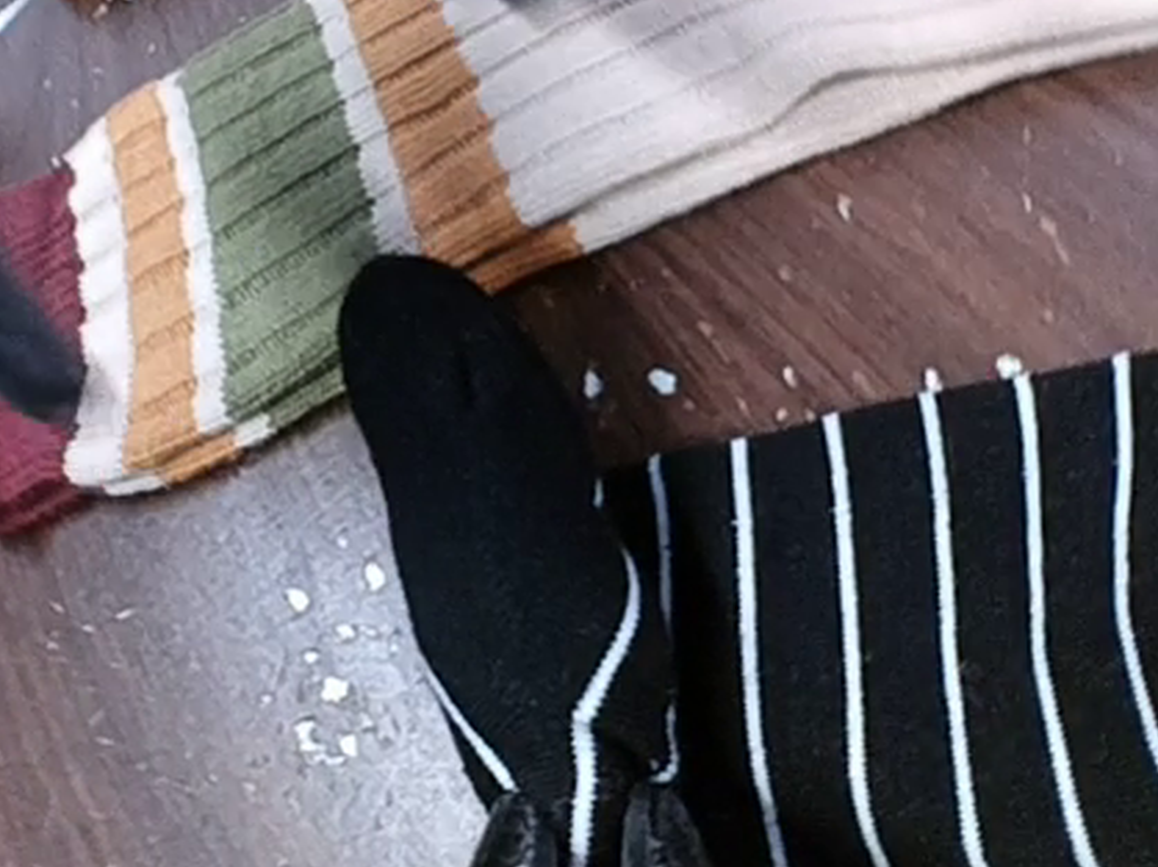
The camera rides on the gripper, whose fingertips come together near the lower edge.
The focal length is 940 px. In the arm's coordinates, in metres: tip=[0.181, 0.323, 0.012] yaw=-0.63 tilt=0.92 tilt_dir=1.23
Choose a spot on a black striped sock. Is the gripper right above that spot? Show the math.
Black striped sock: pixel (1009, 641)
Going straight down, the gripper lands at: (593, 834)
Gap right in the image ≈ 0.046 m
Gap up in the image ≈ 0.019 m
Image right, in the arm's axes = (cos(yaw), sin(yaw)) = (cos(-0.63), sin(-0.63)) = (0.808, -0.589)
Image up, in the arm's axes = (-sin(yaw), cos(yaw)) = (0.589, 0.808)
Move = gap right × image right + gap up × image up = 0.046 × (0.808, -0.589) + 0.019 × (0.589, 0.808) = (0.048, -0.012) m
New position = tip + move = (0.181, 0.323) + (0.048, -0.012) = (0.229, 0.311) m
Distance to move = √(0.048² + (-0.012)²) = 0.049 m
Lined up (within 0.02 m)? 0.049 ≥ 0.02, so no
